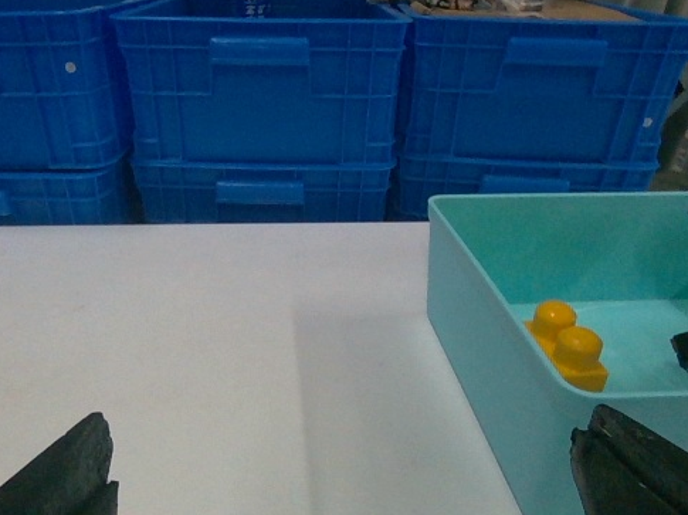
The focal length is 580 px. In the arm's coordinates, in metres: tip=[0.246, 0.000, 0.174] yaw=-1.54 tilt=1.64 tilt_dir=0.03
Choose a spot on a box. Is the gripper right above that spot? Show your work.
Box: at (485, 362)
Spot straight below the gripper: below the image
Offset right in the image ≈ 0.105 m
Offset up in the image ≈ 0.204 m
Image right, in the arm's axes = (cos(yaw), sin(yaw)) = (cos(-1.54), sin(-1.54)) = (0.031, -1.000)
Image up, in the arm's axes = (-sin(yaw), cos(yaw)) = (1.000, 0.031)
Move = offset right × image right + offset up × image up = 0.105 × (0.031, -1.000) + 0.204 × (1.000, 0.031) = (0.207, -0.099) m
Target = tip + move = (0.246, 0.000) + (0.207, -0.099) = (0.453, -0.099) m
Length of the move = √(0.207² + (-0.099)²) = 0.229 m
Lined up (within 0.02 m)? 0.229 ≥ 0.02, so no
